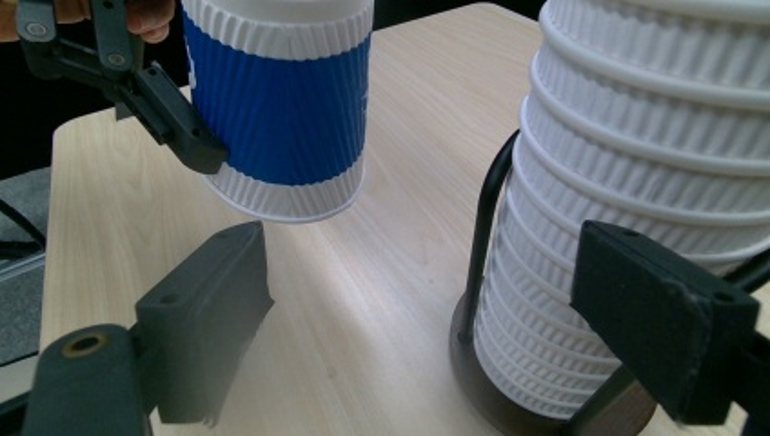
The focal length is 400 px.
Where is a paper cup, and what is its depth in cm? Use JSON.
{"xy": [278, 51], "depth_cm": 11.6}
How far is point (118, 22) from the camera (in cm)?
14.1
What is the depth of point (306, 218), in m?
0.167
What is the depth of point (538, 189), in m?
0.120
